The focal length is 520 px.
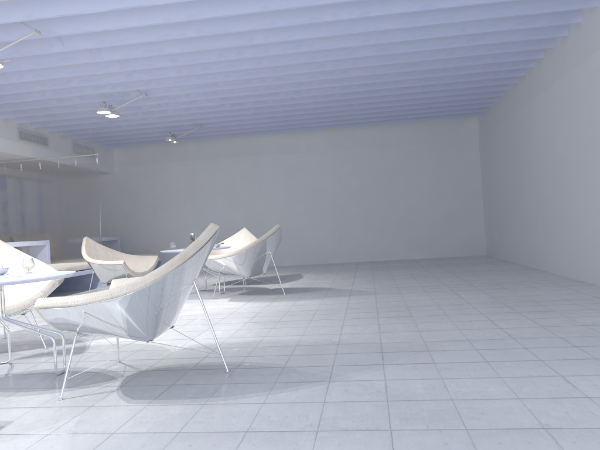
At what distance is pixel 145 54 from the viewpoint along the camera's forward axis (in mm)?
5012

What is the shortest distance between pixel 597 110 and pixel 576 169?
2.35 ft

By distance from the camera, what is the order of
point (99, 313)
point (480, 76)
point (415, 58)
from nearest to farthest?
point (99, 313) → point (415, 58) → point (480, 76)

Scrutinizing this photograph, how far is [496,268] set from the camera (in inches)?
272

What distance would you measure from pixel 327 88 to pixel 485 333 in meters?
4.56

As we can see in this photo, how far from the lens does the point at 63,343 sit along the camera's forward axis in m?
2.84

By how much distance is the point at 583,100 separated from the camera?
4.92 m

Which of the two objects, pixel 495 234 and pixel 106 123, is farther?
pixel 495 234

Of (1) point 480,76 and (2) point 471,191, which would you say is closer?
(1) point 480,76

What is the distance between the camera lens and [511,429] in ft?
5.61

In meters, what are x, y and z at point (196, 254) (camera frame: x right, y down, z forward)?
(-0.49, 0.14, 2.47)

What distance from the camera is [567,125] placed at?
5.34 metres

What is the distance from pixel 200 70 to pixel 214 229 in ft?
11.7

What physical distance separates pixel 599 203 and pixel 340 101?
154 inches

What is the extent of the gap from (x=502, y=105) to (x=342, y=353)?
6.12 metres

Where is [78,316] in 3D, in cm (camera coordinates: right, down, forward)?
(-97, 40, 227)

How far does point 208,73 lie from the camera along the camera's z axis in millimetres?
6015

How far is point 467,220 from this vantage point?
9466 mm

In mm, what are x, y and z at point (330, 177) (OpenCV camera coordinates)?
(579, -899, 9786)

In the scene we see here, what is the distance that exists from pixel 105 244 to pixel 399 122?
5903 mm

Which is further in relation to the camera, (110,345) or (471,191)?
(471,191)

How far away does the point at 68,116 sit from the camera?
7362 mm

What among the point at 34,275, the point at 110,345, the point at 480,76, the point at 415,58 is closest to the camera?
the point at 34,275
